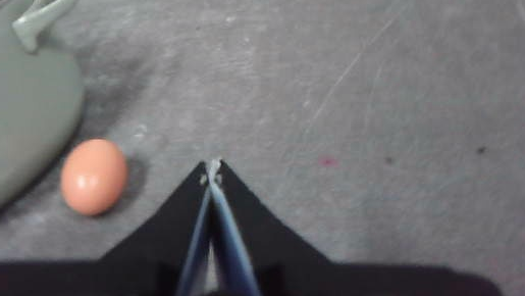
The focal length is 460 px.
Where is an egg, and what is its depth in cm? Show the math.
Pixel: (94, 173)
Edges: (76, 211), (111, 142)
Size in pixels = sqrt((111 - 76)^2 + (211 - 142)^2) = 77 px
Physical size ≈ 5.2 cm
Distance from the camera = focal length * physical size / size in pixels = 460 * 5.2 / 77 = 31.1 cm
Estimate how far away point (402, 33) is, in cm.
41.1
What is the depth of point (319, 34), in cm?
44.9
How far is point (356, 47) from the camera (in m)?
0.41
